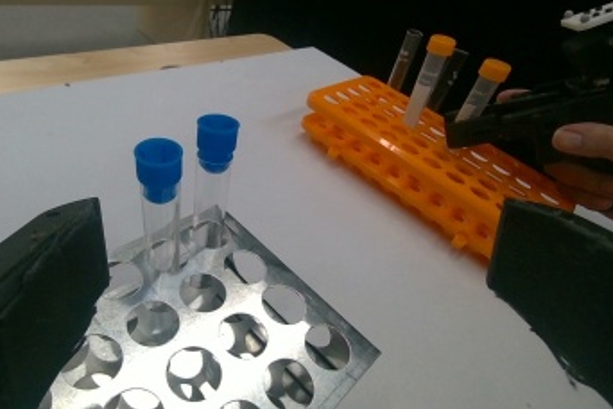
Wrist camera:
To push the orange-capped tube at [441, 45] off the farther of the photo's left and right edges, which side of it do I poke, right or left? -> Right
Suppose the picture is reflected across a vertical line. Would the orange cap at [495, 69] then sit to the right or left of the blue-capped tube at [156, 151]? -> Left
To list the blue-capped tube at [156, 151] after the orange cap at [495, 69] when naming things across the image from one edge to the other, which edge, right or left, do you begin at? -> Right
